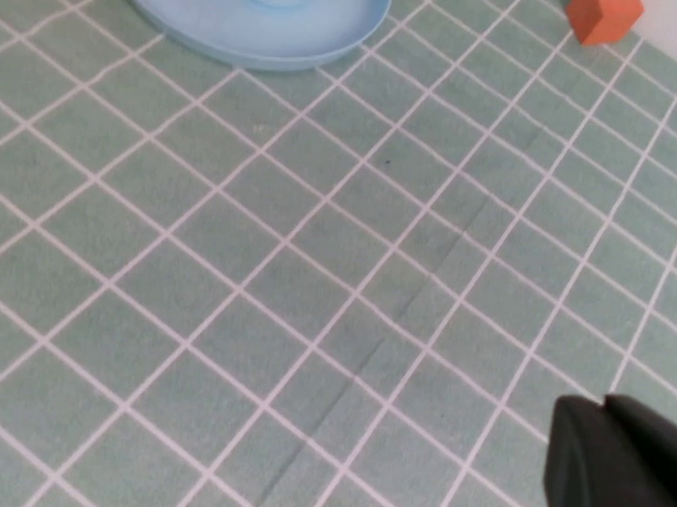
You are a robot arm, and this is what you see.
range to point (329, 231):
14.9 inches
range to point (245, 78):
16.6 inches
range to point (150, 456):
11.7 inches
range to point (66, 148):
14.2 inches
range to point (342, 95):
17.2 inches
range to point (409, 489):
12.7 inches
